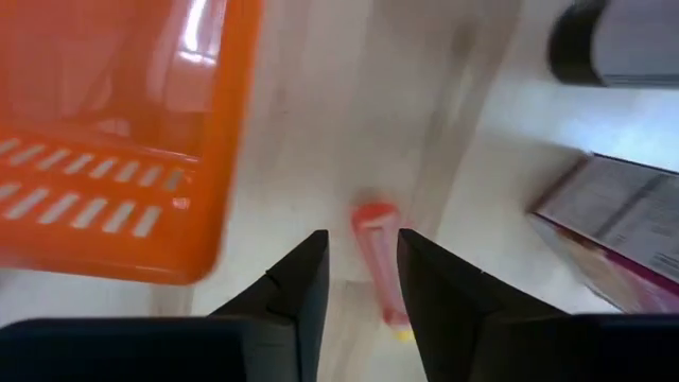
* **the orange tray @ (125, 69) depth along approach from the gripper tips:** 2.6 centimetres
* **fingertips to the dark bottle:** right: 8.2 centimetres, up: 6.1 centimetres, forward: 2.8 centimetres
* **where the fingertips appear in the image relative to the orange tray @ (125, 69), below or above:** below
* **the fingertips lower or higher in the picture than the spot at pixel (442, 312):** higher
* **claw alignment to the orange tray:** left: 8.2 centimetres, up: 5.3 centimetres
